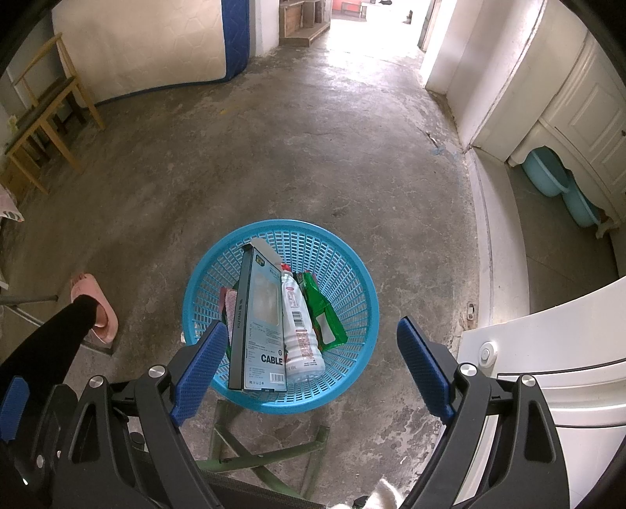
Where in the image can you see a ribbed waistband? Not in frame
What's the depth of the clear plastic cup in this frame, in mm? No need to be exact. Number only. No clear plastic cup visible
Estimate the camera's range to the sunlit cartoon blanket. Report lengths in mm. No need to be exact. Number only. Can't see any sunlit cartoon blanket
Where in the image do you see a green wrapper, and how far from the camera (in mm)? x=321, y=309, 381mm
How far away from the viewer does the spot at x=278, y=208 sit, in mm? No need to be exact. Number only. 624
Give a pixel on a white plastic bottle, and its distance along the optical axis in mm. x=299, y=329, 329mm
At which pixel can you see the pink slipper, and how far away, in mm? x=108, y=312, 446mm
